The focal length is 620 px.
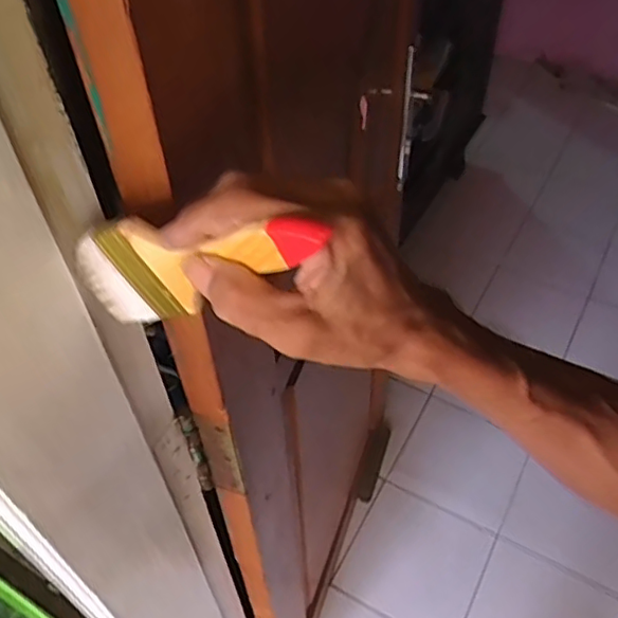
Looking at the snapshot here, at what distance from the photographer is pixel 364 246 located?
24.7 centimetres

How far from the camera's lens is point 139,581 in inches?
20.72

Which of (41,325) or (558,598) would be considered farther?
(558,598)

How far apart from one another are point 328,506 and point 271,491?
77.8cm

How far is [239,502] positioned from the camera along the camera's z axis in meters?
0.606

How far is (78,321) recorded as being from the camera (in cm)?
34.4

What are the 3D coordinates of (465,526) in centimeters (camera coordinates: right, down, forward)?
(37.1, 51.7, 146.9)

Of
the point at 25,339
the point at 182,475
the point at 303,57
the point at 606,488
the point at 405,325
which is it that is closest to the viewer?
the point at 405,325

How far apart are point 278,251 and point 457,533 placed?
54.91 inches

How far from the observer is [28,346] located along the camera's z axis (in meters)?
0.316

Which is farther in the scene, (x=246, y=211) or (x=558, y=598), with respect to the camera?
(x=558, y=598)

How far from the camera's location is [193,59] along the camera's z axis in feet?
1.062

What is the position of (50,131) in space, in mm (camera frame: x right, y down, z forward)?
(-124, -85, 295)

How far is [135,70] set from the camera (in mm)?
277

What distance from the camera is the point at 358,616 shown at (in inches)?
53.60

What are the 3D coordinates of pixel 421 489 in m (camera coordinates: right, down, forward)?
(0.288, 0.461, 1.580)

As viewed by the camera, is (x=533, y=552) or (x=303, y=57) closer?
(x=303, y=57)

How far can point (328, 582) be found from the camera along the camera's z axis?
54.62 inches

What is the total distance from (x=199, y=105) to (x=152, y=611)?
45.7 centimetres

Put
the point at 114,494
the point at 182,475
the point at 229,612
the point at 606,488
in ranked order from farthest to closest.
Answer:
the point at 229,612 > the point at 182,475 > the point at 114,494 > the point at 606,488

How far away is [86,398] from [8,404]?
58 mm

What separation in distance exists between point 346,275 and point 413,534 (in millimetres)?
1365

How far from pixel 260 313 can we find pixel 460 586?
1366mm
